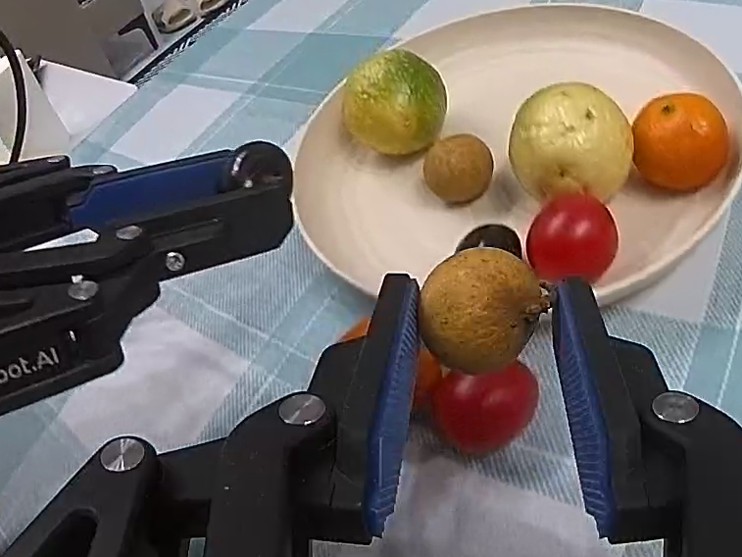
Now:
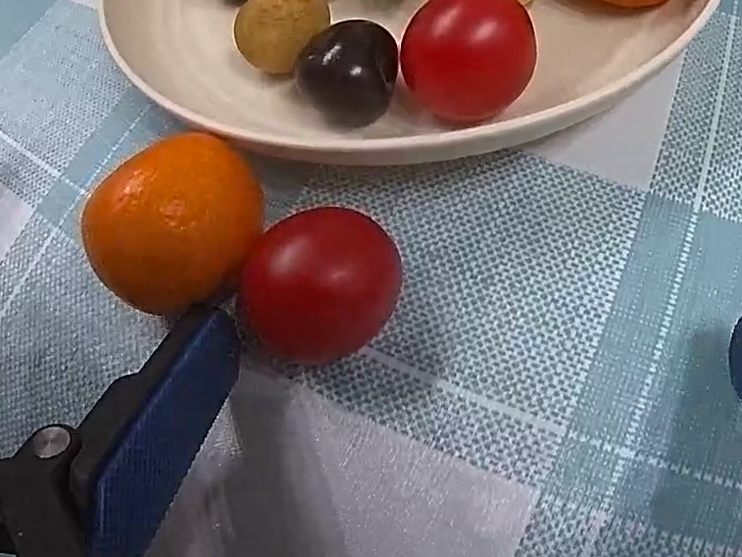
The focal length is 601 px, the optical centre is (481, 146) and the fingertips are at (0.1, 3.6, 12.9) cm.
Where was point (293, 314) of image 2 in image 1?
[469, 423]
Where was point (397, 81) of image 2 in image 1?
[522, 264]
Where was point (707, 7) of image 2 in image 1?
[739, 179]
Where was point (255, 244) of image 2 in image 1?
[441, 379]
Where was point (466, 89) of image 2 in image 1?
[571, 270]
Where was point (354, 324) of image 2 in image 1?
[508, 427]
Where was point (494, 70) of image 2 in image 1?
[590, 254]
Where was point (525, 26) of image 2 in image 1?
[609, 222]
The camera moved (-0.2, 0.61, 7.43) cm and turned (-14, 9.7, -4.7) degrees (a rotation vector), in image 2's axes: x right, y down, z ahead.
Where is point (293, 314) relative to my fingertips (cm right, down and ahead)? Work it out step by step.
In image 1: (469, 423)
Lens distortion: too large to triangulate
Depth by eye ≈ 11.0 cm
Right of the camera ≈ -3.7 cm
Down from the camera ≈ 3.3 cm
From the fingertips = (right, down, depth) - fingertips = (-3.7, 3.3, 11.0) - (0.1, 3.6, 12.9) = (-3.8, -0.3, -1.9) cm
Is that point where the fingertips would close? maybe
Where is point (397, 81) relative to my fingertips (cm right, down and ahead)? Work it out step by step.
In image 1: (522, 264)
Lens distortion: too large to triangulate
Depth by eye ≈ 16.5 cm
Right of the camera = (x - centre x) · depth / focal length = (397 - 481) · 16.5 / 601 = -2.3 cm
Down from the camera = (y - centre y) · depth / focal length = (81 - 146) · 16.5 / 601 = -1.8 cm
From the fingertips = (right, down, depth) - fingertips = (-2.3, -1.8, 16.5) - (0.1, 3.6, 12.9) = (-2.4, -5.4, 3.6) cm
Is that point where the fingertips would close? no
